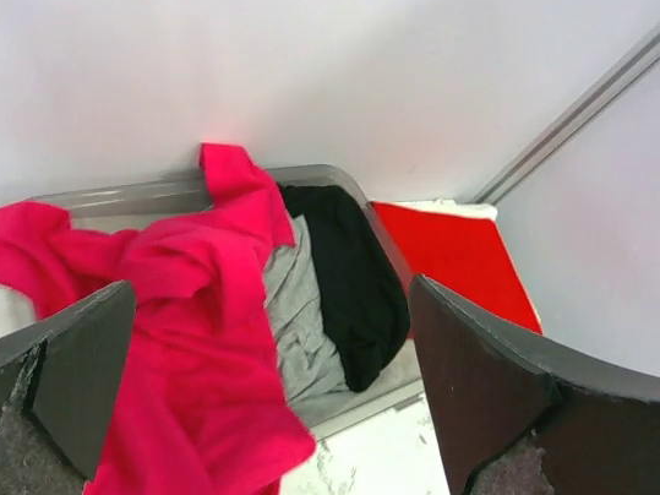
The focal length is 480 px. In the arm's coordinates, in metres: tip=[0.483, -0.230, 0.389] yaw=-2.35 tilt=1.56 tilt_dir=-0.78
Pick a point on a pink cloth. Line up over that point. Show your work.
Pink cloth: pixel (203, 435)
Where the gripper would land: (148, 478)
Offset right in the image ~ 0.047 m
Offset up in the image ~ 0.046 m
Image right, in the arm's axes = (cos(yaw), sin(yaw)) = (cos(-2.35), sin(-2.35)) = (-0.703, -0.711)
Image up, in the arm's axes = (-sin(yaw), cos(yaw)) = (0.711, -0.703)
Move = offset right * image right + offset up * image up = 0.047 * (-0.703, -0.711) + 0.046 * (0.711, -0.703) = (0.000, -0.066) m
Target = tip + move = (0.483, -0.230) + (0.000, -0.066) = (0.483, -0.296) m
Distance to move = sqrt(0.000**2 + (-0.066)**2) = 0.066 m
Lined up to begin with (within 0.02 m)? 0.066 >= 0.02, so no
